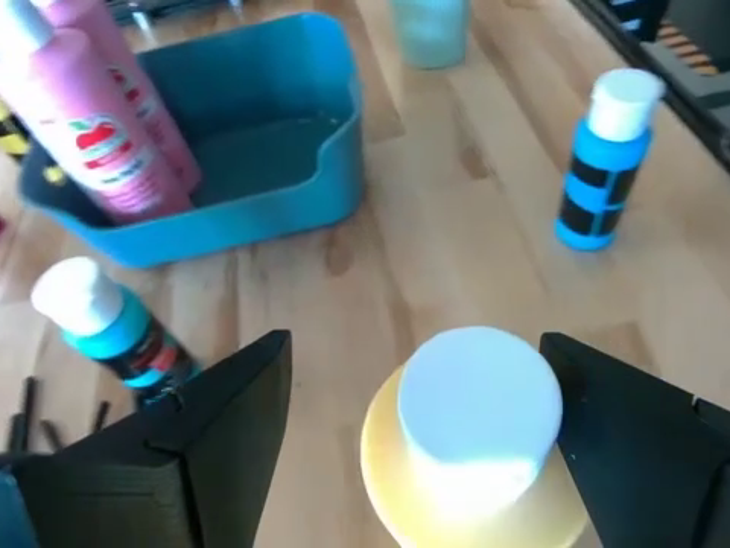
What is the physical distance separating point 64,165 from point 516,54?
0.347 meters

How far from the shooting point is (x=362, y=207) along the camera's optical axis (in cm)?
33.5

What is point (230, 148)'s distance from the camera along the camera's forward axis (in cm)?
38.9

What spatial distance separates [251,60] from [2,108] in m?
0.183

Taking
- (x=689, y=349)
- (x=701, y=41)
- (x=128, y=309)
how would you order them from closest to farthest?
(x=128, y=309), (x=689, y=349), (x=701, y=41)

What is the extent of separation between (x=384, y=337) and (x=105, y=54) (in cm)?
22.3

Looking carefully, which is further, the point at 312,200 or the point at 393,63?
the point at 393,63

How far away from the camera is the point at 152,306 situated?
314 mm

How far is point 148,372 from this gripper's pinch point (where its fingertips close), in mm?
175

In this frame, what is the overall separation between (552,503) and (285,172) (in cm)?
31.1

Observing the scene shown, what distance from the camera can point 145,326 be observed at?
0.227m

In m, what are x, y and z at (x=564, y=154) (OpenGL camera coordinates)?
(0.137, 0.082, -0.335)

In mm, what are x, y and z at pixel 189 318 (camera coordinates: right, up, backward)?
(-108, -28, -303)

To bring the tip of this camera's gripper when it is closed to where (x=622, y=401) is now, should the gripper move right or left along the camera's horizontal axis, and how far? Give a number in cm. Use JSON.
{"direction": "right", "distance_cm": 2.8}

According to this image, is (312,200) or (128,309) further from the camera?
(312,200)

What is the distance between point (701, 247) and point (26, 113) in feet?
1.190

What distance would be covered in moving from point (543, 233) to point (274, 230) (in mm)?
167

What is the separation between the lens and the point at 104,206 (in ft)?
0.956

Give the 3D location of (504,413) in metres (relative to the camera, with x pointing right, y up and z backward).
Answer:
(0.022, -0.022, -0.078)

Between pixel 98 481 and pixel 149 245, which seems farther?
pixel 149 245

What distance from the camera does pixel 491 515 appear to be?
0.283 feet

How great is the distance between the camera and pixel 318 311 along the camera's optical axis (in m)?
0.292

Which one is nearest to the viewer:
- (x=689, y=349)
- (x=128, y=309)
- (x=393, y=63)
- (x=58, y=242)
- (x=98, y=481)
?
(x=98, y=481)

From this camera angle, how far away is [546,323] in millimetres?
263

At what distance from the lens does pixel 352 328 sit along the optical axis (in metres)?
0.281

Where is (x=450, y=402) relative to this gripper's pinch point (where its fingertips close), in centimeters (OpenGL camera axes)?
(0.3, -0.1, 2.9)

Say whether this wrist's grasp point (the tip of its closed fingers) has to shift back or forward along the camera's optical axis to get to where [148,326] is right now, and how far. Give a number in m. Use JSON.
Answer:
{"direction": "forward", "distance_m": 0.121}
